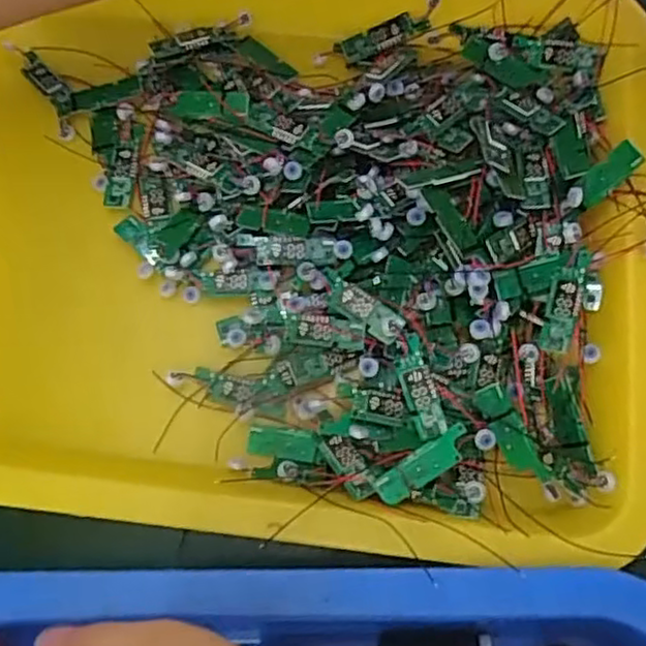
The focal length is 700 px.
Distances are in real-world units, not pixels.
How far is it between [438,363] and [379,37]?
0.161 m

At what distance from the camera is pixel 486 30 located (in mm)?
336

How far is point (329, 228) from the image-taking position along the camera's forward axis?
300mm

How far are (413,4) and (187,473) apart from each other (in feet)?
0.785

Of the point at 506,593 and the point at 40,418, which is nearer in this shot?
the point at 506,593

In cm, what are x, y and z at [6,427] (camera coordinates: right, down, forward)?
(-13.5, 4.5, 29.7)

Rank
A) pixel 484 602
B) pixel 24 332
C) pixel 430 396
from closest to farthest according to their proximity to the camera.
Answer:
pixel 484 602 → pixel 430 396 → pixel 24 332

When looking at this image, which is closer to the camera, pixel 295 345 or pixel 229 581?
pixel 229 581

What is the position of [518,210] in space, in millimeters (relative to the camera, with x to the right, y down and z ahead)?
(83, -48, 299)

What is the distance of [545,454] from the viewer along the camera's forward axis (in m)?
0.283

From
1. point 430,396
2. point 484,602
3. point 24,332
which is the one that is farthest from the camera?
point 24,332

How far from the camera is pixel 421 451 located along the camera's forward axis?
277 millimetres

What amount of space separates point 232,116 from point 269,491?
0.557ft

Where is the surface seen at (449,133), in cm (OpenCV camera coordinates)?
(5.6, -8.4, 31.2)

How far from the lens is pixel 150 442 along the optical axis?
0.974 ft

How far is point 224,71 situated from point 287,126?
54 millimetres

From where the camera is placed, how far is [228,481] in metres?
0.278

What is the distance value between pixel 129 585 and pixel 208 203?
6.45 inches

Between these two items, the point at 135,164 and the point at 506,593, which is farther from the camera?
the point at 135,164

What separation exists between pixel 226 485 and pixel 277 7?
0.744 ft

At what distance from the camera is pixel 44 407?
30.4 centimetres

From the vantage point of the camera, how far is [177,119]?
12.99 inches

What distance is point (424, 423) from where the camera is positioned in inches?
11.15
